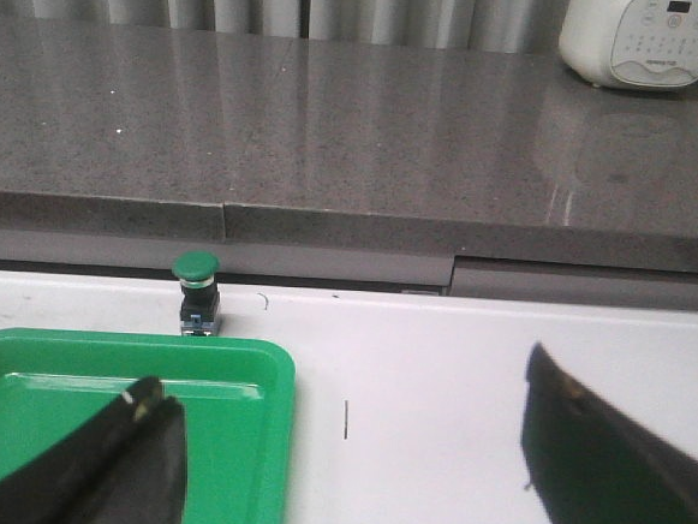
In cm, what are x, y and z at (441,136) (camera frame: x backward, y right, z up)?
(-73.1, 11.4, 15.5)

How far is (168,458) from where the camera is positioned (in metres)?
0.108

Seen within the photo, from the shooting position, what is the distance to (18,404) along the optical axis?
454 mm

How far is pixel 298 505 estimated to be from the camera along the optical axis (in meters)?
0.405

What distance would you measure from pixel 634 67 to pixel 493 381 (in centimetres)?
60.7

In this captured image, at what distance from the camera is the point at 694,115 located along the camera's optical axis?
0.858 m

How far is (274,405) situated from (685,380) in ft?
1.203

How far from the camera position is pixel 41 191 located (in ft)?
1.790

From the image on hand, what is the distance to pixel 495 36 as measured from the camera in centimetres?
112.5

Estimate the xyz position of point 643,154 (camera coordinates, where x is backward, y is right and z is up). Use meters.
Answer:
(-0.727, 0.356, 0.130)

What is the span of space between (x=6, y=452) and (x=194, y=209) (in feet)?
0.806

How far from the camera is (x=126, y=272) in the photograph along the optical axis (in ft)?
1.984

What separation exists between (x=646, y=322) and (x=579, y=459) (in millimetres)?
574

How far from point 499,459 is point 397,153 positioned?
14.18 inches

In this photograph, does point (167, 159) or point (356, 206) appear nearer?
point (356, 206)

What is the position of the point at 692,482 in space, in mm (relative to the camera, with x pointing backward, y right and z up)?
(-75, 42, -27)

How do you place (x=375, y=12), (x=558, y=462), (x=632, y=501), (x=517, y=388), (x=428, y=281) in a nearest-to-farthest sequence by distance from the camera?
(x=632, y=501) < (x=558, y=462) < (x=517, y=388) < (x=428, y=281) < (x=375, y=12)

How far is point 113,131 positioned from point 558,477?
670 millimetres

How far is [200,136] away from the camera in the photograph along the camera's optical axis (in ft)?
2.223

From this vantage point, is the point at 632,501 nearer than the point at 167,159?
Yes

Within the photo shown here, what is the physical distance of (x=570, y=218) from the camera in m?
0.575

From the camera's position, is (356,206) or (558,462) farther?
(356,206)

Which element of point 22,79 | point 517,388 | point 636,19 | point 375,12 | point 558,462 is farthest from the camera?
point 375,12
